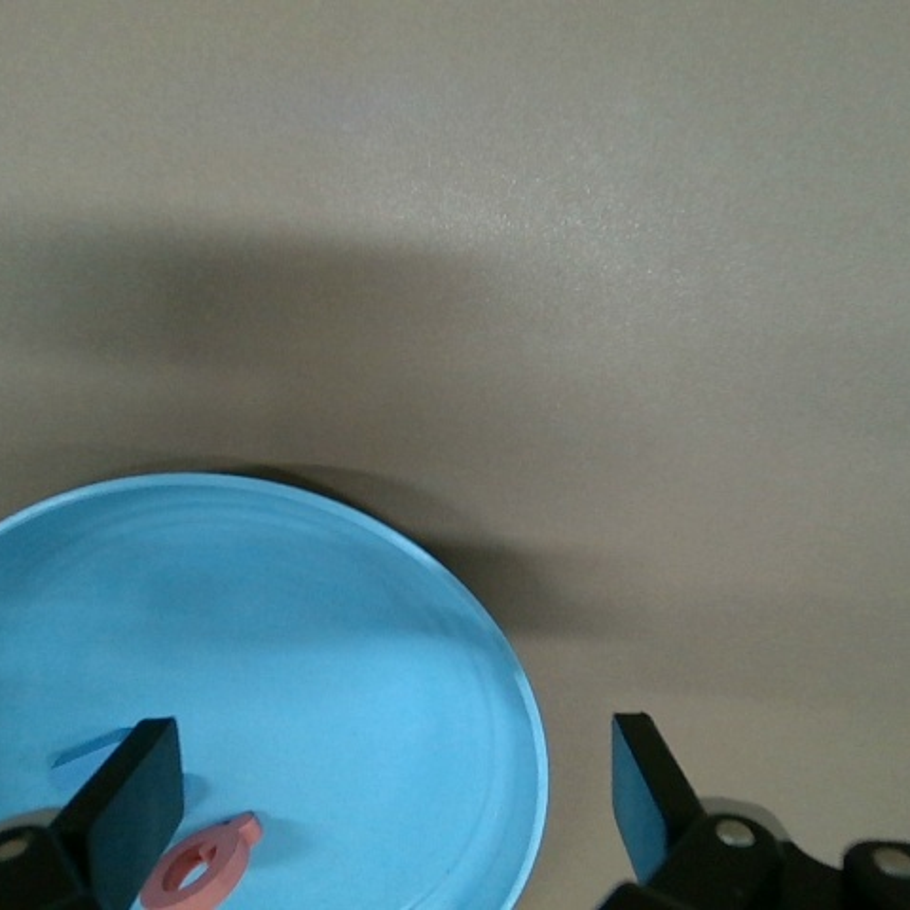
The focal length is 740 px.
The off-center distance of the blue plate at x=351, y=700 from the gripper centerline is 18 millimeters left.
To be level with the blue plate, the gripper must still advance 63 millimeters.
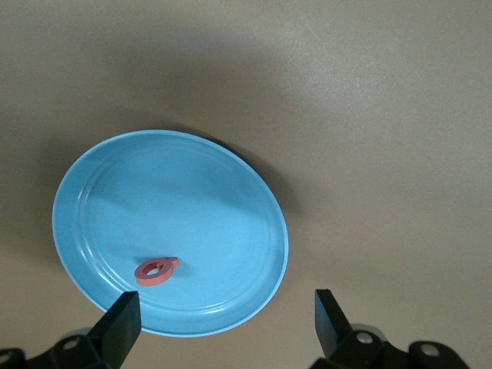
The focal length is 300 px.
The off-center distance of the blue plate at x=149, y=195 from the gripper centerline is 72 millimeters left.
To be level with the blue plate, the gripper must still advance 94 millimeters.
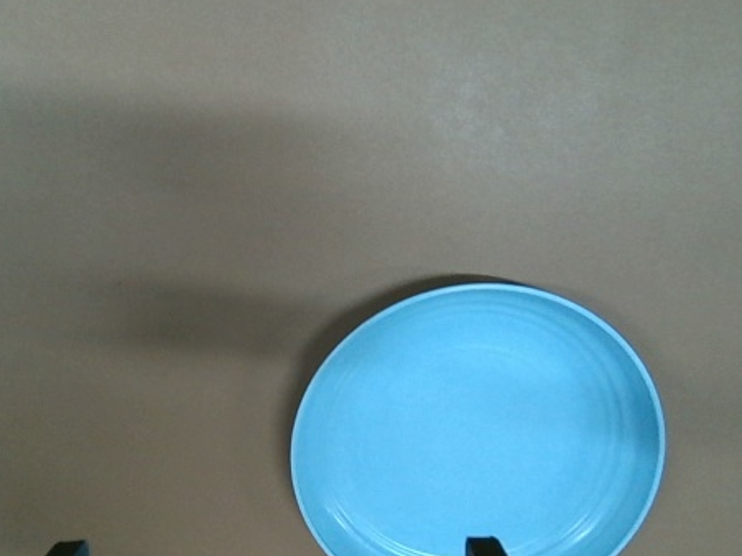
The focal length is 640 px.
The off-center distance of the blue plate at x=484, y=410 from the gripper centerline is 102 millimeters right.
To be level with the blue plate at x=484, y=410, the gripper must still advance 185 millimeters.
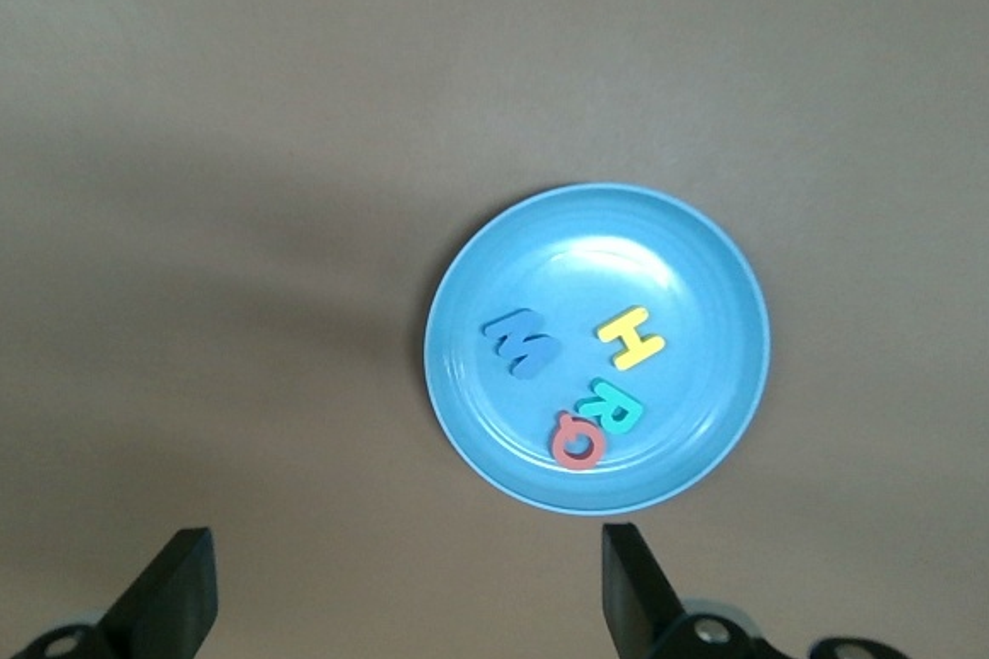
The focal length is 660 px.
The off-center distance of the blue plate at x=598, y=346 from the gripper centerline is 100 millimeters right.
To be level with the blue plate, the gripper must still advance 232 millimeters.
